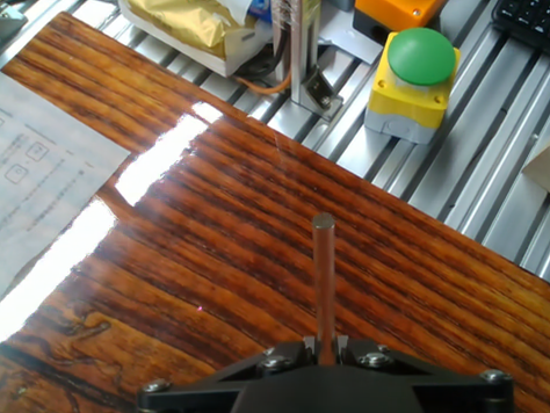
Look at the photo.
Q1. Is the width of the green push button above 10 cm? Reply YES or NO.
A1. NO.

Q2. What's the distance from my viewpoint to the green push button?
A2. 45.9 cm.

